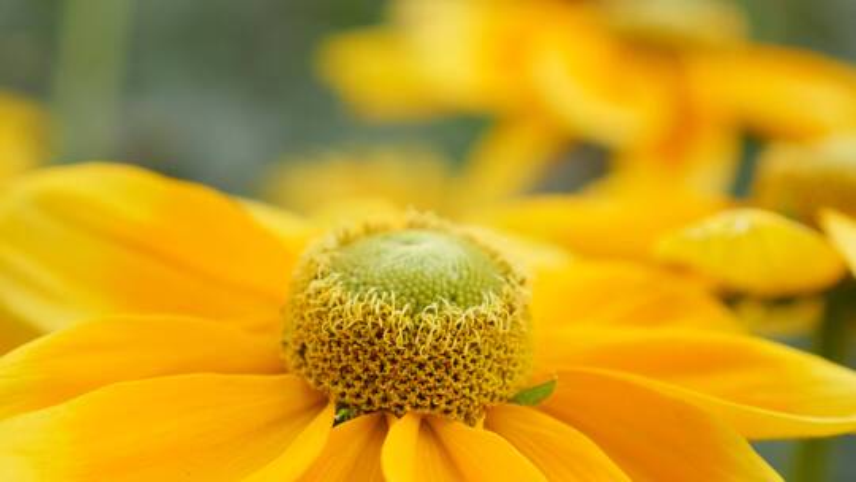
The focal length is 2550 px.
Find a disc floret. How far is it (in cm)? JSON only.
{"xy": [408, 321], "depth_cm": 20.2}
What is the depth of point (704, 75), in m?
0.32
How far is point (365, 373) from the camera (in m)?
0.20
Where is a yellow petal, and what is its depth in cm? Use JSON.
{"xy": [601, 219], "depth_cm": 24.3}
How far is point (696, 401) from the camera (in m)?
0.20
